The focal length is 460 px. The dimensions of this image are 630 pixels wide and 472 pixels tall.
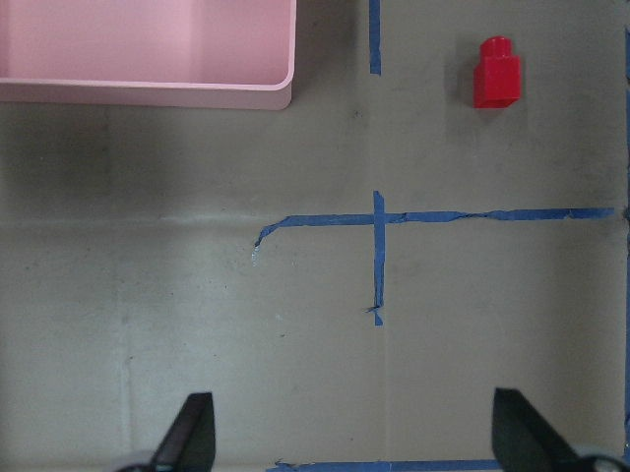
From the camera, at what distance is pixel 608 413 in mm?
438

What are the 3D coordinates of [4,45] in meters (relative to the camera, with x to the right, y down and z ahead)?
(-0.293, -0.179, 0.425)

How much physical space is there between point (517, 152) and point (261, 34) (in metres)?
0.262

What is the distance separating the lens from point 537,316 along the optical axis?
1.425 ft

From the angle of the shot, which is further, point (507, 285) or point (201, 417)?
point (507, 285)

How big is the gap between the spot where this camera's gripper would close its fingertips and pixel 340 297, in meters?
0.276

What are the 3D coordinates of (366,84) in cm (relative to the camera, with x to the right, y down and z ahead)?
(4.6, -14.1, 42.6)

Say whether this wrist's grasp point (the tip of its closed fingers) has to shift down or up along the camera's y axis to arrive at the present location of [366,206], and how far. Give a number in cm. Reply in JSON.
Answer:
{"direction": "up", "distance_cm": 8.6}

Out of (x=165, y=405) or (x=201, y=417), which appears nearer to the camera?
(x=201, y=417)

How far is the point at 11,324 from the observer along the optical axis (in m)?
0.441

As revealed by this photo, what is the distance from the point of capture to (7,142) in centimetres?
43.2

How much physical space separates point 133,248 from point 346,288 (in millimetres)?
207

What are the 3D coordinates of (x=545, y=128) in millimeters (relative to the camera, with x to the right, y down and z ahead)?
(213, -100, 426)

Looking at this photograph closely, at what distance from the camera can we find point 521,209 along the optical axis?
16.92 inches

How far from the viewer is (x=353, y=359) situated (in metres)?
0.439

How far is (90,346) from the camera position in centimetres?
44.1

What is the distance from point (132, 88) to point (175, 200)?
120 millimetres

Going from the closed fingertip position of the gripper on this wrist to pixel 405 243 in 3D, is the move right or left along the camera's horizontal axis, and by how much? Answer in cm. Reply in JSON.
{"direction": "right", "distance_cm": 7.1}

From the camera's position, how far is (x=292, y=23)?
0.349m

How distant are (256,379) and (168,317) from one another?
0.338 feet

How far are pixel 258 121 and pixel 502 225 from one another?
0.818 ft

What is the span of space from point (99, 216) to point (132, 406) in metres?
0.186

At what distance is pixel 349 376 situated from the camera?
440mm

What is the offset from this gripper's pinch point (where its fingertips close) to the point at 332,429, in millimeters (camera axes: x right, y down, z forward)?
(3, 129, 282)

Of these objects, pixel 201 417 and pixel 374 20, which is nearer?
pixel 201 417
